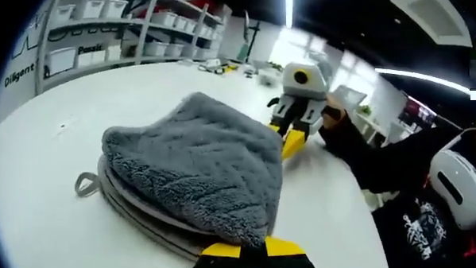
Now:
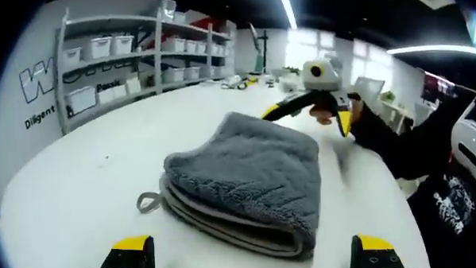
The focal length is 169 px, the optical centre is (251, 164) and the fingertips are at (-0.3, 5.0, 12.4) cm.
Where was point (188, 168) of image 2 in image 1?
[128, 147]
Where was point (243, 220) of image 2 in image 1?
[181, 224]
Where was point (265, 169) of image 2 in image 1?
[218, 163]
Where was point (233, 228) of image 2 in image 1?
[170, 232]
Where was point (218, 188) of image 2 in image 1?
[153, 179]
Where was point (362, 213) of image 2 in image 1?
[323, 225]
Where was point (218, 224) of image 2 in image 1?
[153, 224]
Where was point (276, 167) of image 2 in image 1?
[232, 162]
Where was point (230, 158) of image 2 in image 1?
[182, 143]
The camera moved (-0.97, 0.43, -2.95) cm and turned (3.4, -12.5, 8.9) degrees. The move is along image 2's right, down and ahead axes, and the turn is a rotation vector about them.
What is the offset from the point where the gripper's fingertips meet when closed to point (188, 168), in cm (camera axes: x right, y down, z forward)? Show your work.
Match in image 1: (128, 147)
Lens distortion: too large to triangulate
Estimated depth ≈ 15.3 cm
Right of the camera ≈ -6.0 cm
Down from the camera ≈ 0.4 cm
Offset = (right, down, depth) - fingertips = (-6.0, 0.4, 15.3) - (-0.3, 5.0, 12.4) = (-5.7, -4.6, 2.9) cm
Would closing now pinch that exact spot? no
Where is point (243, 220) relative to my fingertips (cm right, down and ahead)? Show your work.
Match in image 1: (181, 224)
Lens distortion: too large to triangulate
Estimated depth ≈ 13.1 cm
Right of the camera ≈ -0.6 cm
Down from the camera ≈ 4.6 cm
Offset = (right, down, depth) - fingertips = (-0.6, 4.6, 13.1) - (-0.3, 5.0, 12.4) = (-0.3, -0.4, 0.7) cm
Would closing now pinch that exact spot? maybe
